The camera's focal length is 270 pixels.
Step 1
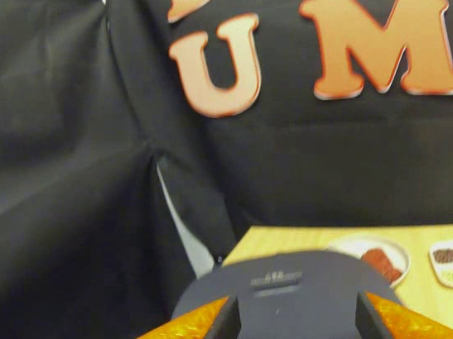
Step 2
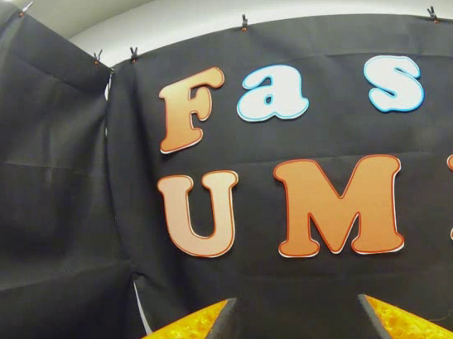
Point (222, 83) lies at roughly 0.913 metres from the camera.
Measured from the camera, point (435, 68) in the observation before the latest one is 0.401 metres away.
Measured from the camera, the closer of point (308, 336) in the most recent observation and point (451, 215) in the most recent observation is point (451, 215) in the most recent observation.
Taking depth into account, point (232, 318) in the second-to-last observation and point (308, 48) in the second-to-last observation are 0.625 metres apart.
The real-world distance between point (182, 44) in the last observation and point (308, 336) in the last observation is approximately 1.366 metres.
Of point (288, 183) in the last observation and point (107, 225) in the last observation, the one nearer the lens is point (288, 183) in the last observation.
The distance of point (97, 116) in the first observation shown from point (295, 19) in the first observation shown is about 0.656 metres.
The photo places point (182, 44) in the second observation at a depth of 1.078 metres.
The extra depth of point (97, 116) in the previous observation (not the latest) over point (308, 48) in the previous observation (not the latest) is 0.229 metres.
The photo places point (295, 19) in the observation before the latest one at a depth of 0.539 metres.
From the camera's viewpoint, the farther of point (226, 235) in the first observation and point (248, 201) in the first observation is point (226, 235) in the first observation.
